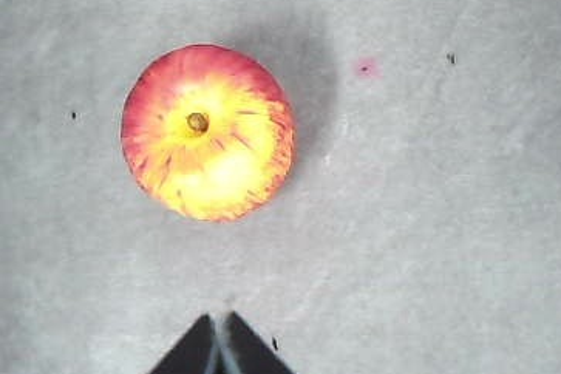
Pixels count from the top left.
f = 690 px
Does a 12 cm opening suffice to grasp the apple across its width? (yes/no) yes
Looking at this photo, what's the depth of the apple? 28.0 cm
